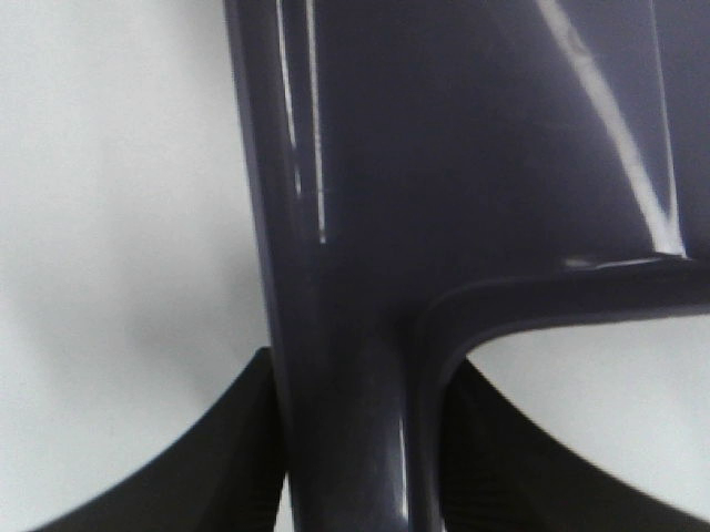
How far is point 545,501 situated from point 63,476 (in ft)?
0.50

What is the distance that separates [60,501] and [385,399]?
0.11 meters

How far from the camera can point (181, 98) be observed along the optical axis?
13.4 centimetres

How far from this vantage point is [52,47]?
131mm

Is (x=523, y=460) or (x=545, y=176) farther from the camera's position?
(x=545, y=176)

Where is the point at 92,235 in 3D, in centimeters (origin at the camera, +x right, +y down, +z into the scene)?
(-6.8, -0.2, 14.3)

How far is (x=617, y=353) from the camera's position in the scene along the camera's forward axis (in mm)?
149

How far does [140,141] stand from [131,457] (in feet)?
0.30

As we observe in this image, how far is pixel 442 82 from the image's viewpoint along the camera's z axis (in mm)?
119

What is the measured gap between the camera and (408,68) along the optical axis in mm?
118

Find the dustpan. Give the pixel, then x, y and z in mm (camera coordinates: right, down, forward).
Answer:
(466,166), at (26, -17, 124)

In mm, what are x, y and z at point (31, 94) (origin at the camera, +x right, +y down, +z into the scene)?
(-78, -36, 134)

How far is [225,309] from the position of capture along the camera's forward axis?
14.8 cm

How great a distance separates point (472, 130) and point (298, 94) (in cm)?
3.9

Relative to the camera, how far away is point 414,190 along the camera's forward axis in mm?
125

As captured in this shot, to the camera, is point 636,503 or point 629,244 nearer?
point 636,503

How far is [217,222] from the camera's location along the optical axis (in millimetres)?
142

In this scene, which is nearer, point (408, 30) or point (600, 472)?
point (600, 472)
